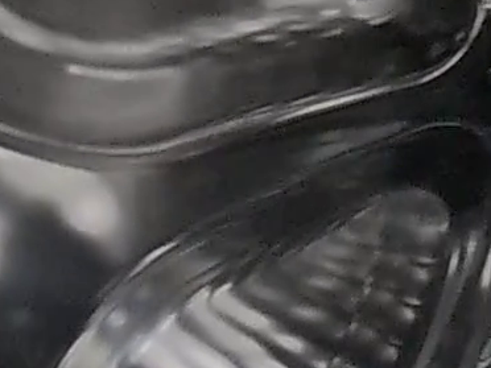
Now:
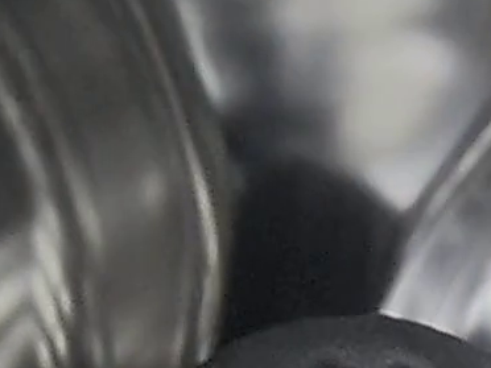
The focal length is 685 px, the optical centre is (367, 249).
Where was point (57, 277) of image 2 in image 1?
out of view
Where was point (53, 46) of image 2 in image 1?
out of view
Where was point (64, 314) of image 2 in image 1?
out of view
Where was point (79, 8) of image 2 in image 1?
out of view
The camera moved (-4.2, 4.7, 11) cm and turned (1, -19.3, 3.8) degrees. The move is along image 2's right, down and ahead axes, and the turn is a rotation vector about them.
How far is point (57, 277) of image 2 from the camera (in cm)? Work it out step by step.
Same point in image 1: out of view, so can't triangulate
Estimated depth: about 15.6 cm
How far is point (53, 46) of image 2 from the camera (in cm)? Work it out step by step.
Same point in image 1: out of view, so can't triangulate
Estimated depth: about 13.8 cm
